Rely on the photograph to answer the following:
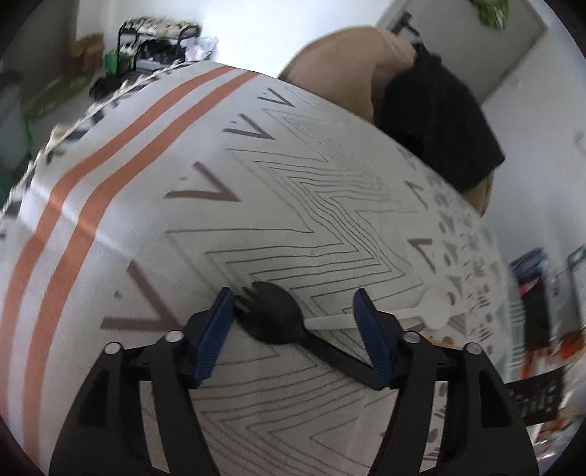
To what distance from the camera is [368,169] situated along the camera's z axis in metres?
0.22

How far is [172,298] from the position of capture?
0.10 meters

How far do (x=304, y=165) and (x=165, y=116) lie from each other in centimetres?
13.0

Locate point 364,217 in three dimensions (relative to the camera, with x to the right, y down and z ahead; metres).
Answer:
(0.059, -0.017, 0.183)

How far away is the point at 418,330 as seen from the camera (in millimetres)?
152

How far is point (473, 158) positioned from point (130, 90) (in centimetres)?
55.0

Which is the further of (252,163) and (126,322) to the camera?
(252,163)

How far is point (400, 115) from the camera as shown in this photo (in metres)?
0.31

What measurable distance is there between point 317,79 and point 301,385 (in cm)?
37.9

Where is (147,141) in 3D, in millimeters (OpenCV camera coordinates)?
(-109, -72, 136)

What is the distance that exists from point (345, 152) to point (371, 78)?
0.20m

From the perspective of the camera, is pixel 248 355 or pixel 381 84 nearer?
pixel 248 355

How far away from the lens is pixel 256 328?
0.359 ft

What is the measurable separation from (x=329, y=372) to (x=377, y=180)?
18.4 centimetres

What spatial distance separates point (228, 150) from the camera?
160mm

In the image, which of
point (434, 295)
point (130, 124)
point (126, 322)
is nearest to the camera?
point (126, 322)

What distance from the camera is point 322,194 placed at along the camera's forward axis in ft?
0.58

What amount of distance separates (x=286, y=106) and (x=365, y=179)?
0.12 metres

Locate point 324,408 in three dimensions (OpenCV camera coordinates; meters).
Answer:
(0.018, 0.099, 0.105)

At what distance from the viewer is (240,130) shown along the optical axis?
0.18 meters

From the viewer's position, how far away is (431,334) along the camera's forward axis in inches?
6.24

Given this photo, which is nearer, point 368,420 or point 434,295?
point 368,420

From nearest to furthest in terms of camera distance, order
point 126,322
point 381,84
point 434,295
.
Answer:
1. point 126,322
2. point 434,295
3. point 381,84
